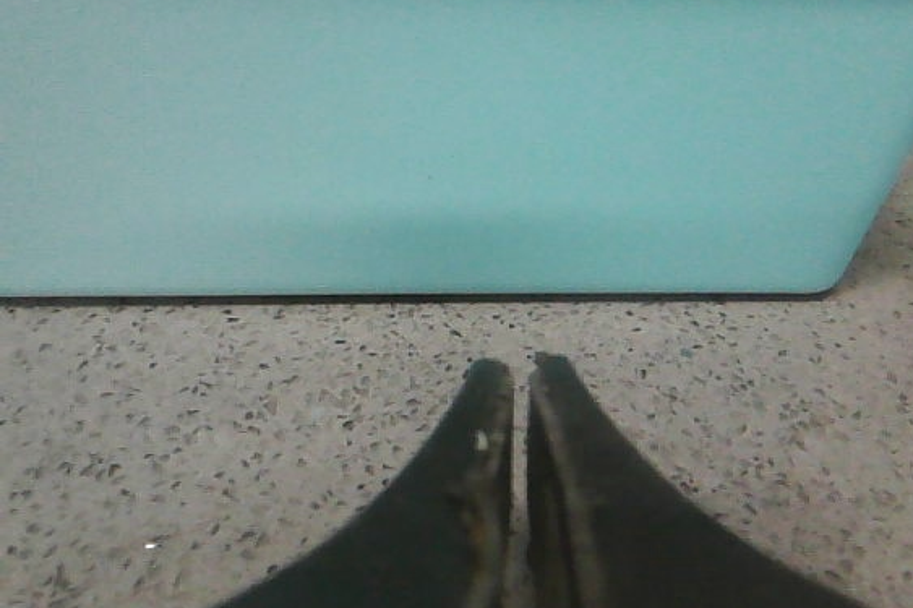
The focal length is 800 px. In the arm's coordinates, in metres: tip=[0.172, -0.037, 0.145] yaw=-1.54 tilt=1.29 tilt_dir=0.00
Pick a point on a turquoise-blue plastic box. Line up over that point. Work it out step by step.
Turquoise-blue plastic box: pixel (294, 81)
Spot straight below the gripper: (482, 603)
Gap right in the picture ≈ -0.047 m
Gap up in the picture ≈ 0.069 m
Picture right, in the arm's axes = (cos(yaw), sin(yaw)) = (cos(-1.54), sin(-1.54)) = (0.031, -1.000)
Picture up, in the arm's axes = (-sin(yaw), cos(yaw)) = (1.000, 0.031)
Move = gap right · picture right + gap up · picture up = -0.047 · (0.031, -1.000) + 0.069 · (1.000, 0.031) = (0.068, 0.049) m
Goal = tip + move = (0.172, -0.037) + (0.068, 0.049) = (0.240, 0.012) m
Length of the move = √(0.068² + 0.049²) = 0.084 m
Already lined up (within 0.02 m)? 0.084 ≥ 0.02, so no
